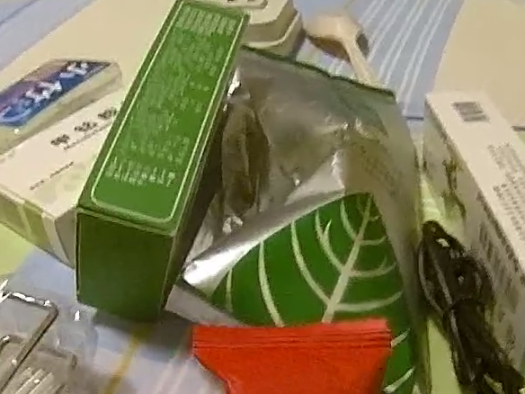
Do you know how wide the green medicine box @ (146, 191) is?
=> About 1.3 inches across.
